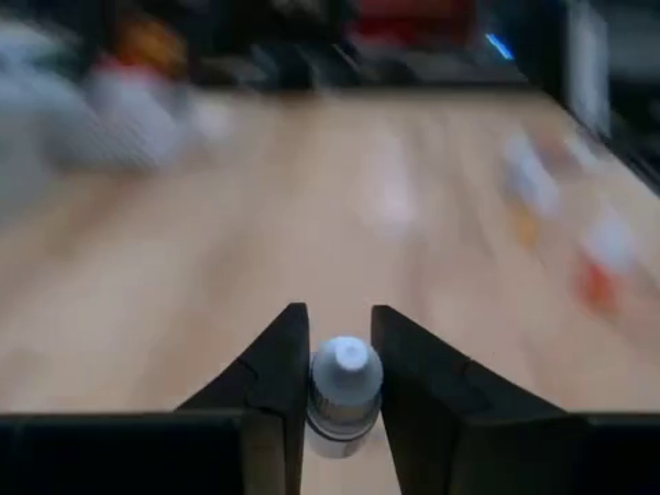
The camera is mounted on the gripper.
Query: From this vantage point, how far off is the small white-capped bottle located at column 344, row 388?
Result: 8.6 centimeters
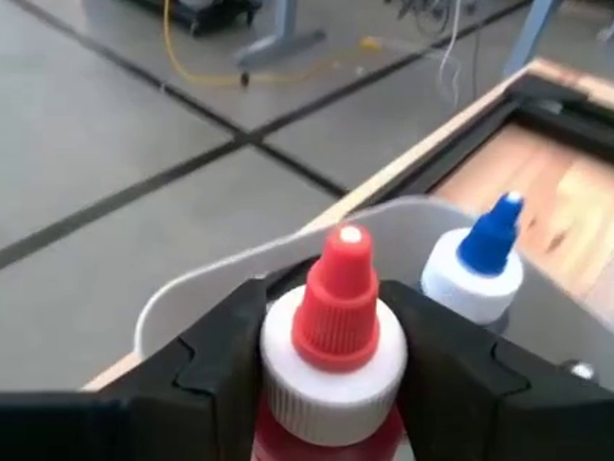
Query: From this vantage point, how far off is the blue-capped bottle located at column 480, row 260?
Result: 13.5 centimeters
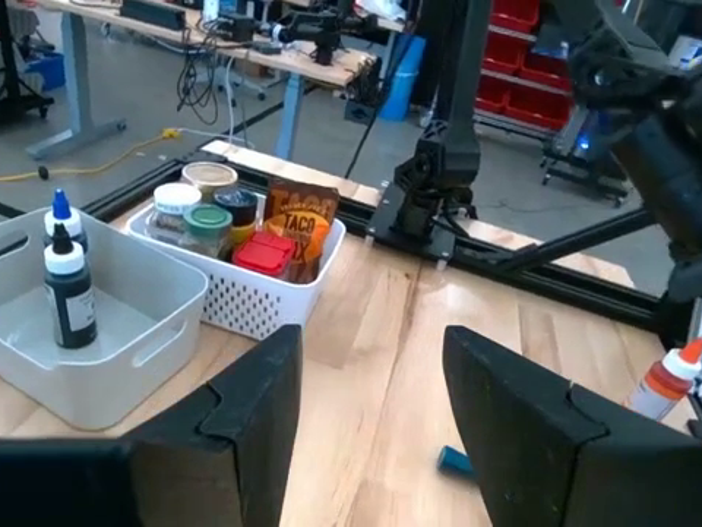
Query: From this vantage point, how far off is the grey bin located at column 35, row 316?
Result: 42.7 centimeters
